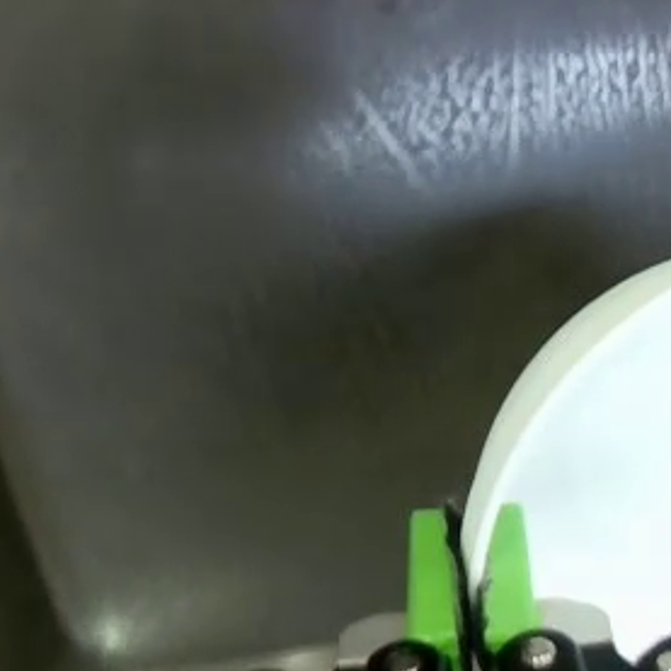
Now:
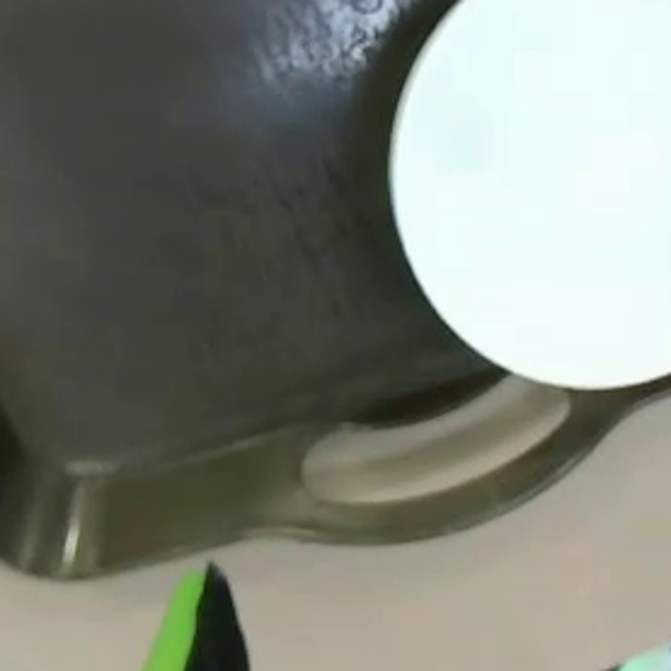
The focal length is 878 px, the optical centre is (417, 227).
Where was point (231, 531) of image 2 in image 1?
out of view
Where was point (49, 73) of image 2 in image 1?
[123, 256]
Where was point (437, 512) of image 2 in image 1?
out of view
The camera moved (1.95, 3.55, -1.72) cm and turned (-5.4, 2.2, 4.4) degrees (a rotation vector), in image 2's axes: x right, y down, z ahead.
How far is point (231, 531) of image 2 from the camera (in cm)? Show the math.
In image 1: out of view, so can't triangulate
Estimated depth ~ 24.4 cm
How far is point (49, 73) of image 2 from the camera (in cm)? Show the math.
In image 1: (123, 256)
Lens distortion: too large to triangulate
Estimated depth ~ 22.4 cm
